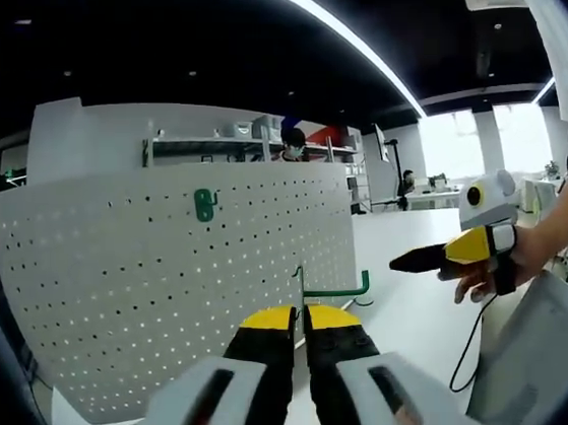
Estimate depth: the spot at [430, 182]. [feet]
Answer:
In camera coordinates, the spot at [430, 182] has a depth of 10.7 ft.
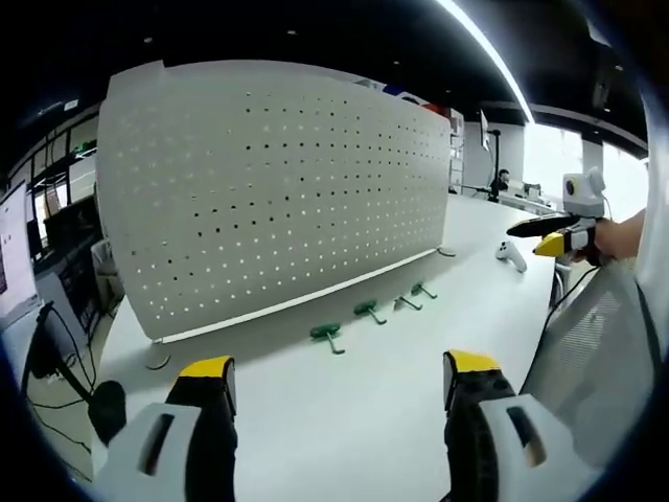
Estimate depth: the spot at [190, 347]. [feet]
Answer:
In camera coordinates, the spot at [190, 347] has a depth of 0.8 ft.
